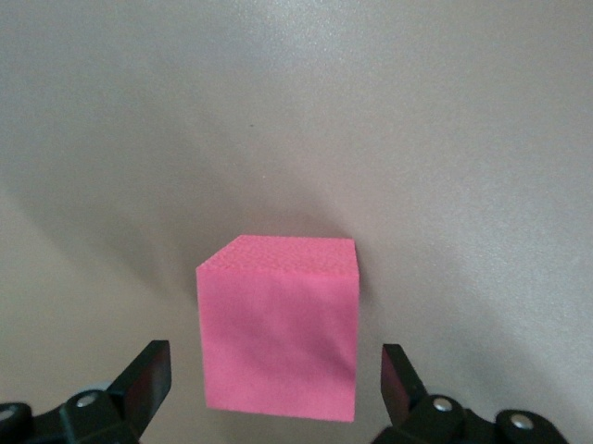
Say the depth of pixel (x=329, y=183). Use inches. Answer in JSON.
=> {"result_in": 7.0}
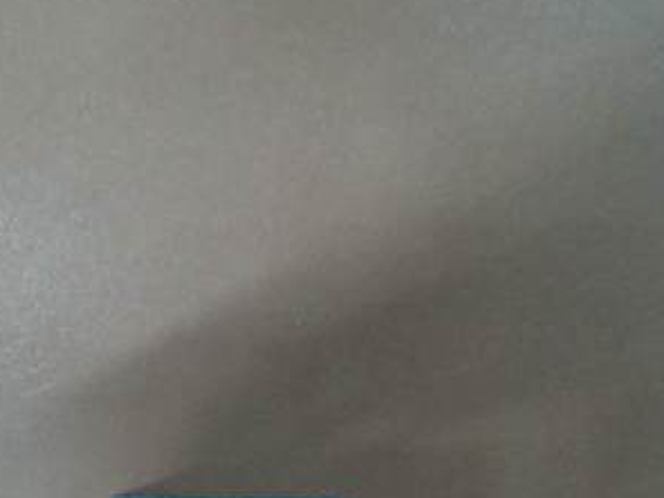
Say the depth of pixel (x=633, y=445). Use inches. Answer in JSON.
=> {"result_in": 8.3}
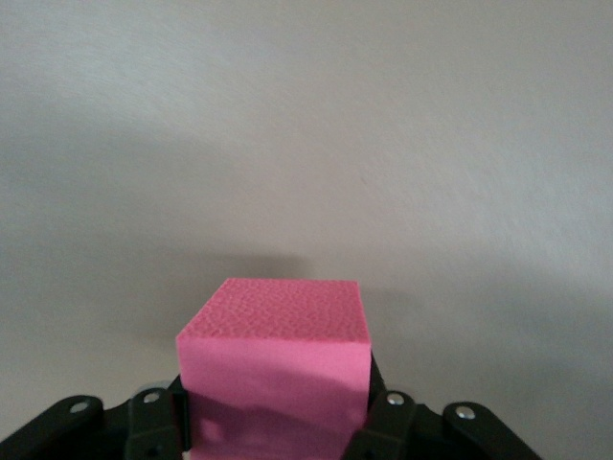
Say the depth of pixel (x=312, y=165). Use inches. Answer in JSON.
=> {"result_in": 8.2}
